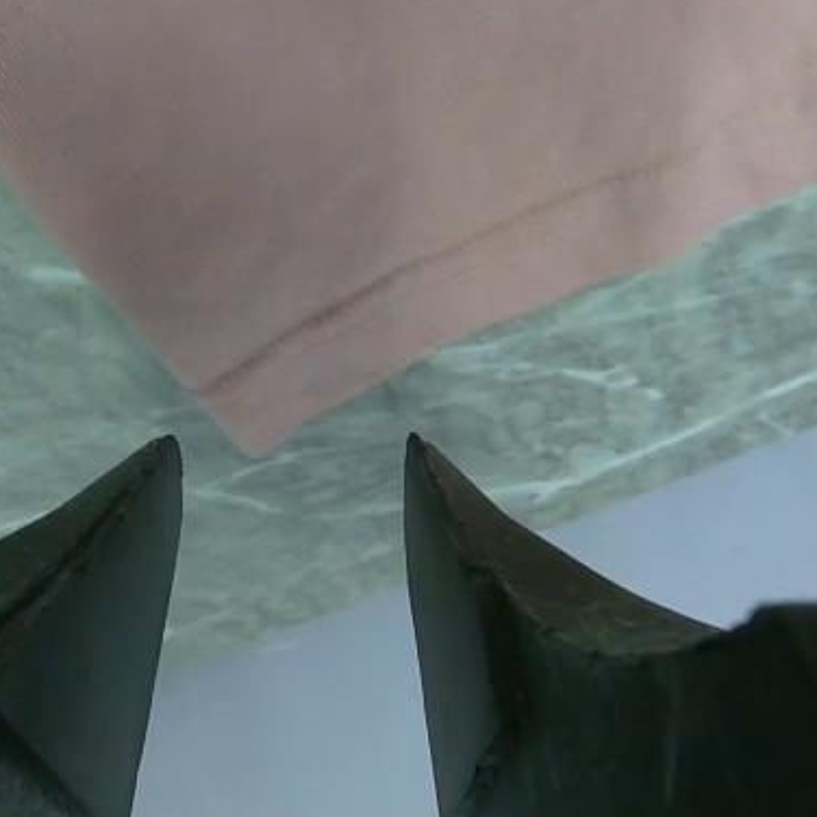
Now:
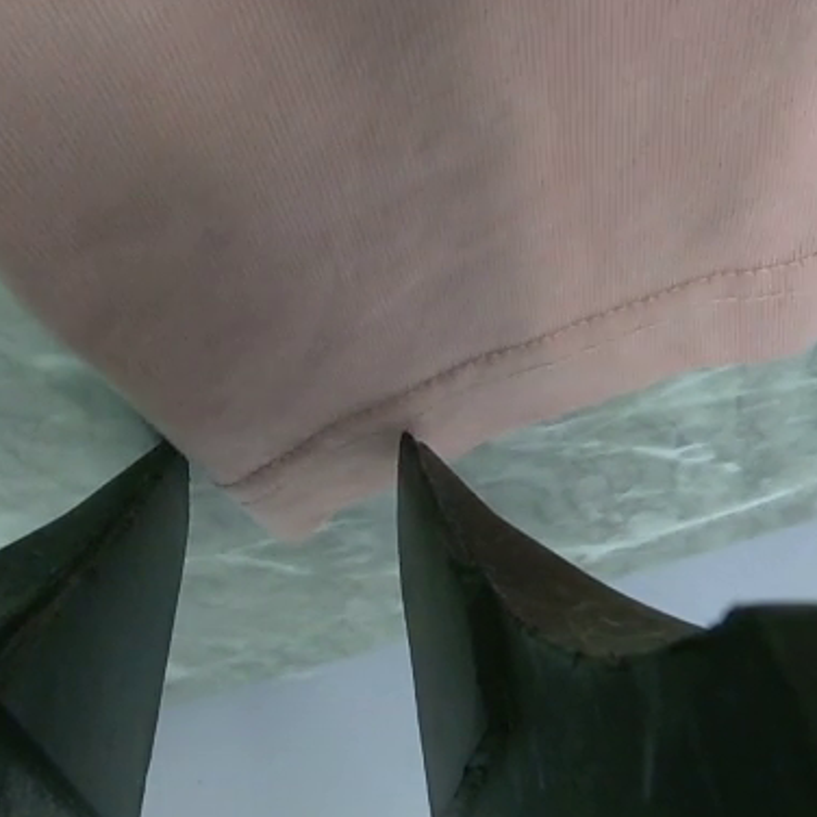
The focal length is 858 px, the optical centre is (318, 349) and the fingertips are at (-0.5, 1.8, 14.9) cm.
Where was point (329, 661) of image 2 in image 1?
[306, 620]
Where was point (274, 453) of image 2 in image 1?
[238, 359]
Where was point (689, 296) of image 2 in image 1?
[582, 204]
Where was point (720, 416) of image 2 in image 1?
[634, 336]
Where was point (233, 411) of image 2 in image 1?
[200, 314]
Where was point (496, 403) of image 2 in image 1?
[427, 312]
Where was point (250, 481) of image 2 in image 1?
[219, 387]
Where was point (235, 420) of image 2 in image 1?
[202, 323]
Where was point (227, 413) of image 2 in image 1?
[194, 316]
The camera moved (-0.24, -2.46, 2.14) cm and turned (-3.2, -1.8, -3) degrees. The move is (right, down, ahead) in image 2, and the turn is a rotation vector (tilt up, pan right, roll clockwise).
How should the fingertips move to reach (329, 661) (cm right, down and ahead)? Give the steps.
Same point in image 1: (306, 620)
Lens distortion: small
With the camera's turn undone = (306, 620) rotated by (3.2, 1.8, 3) degrees = (320, 568)
Shift in y = 568 - 661 = -93 px
Pixels from centre = 568 - 349 = 219 px
Depth = (focal length * move down - pixels from centre * move ahead) / shift = (858 * (-2.46) - 219 * 2.14) / (-93) = (-2110.68 - 468.66) / (-93) = -2579.34 / (-93) = 27.7 cm
Right of the camera = (x - centre x) * depth / focal length = (329 - 318) * 27.7 / 858 = 0.4 cm
Down from the camera = (y - centre y) * depth / focal length = (661 - 349) * 27.7 / 858 = 10.1 cm
Offset = (right, down, depth) - fingertips = (0.4, 10.1, 27.7) - (-0.5, 1.8, 14.9) = (0.9, 8.3, 12.8) cm
Would closing now pinch that exact spot? no
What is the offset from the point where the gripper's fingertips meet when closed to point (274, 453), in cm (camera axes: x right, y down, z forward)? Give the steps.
Same point in image 1: (238, 359)
Lens distortion: small
With the camera's turn undone = (238, 359) rotated by (3.2, 1.8, 3) degrees = (266, 308)
Shift in y = 308 - 453 = -145 px
Pixels from centre = 308 - 349 = -41 px
Depth = (focal length * move down - pixels from centre * move ahead) / shift = (858 * (-2.46) - (-41) * 2.14) / (-145) = (-2110.68 - (-87.74)) / (-145) = -2022.94 / (-145) = 14.0 cm
Right of the camera = (x - centre x) * depth / focal length = (274 - 318) * 14.0 / 858 = -0.7 cm
Down from the camera = (y - centre y) * depth / focal length = (453 - 349) * 14.0 / 858 = 1.7 cm
Offset = (right, down, depth) - fingertips = (-0.7, 1.7, 14.0) - (-0.5, 1.8, 14.9) = (-0.2, -0.1, -0.9) cm
Would closing now pinch that exact spot? yes
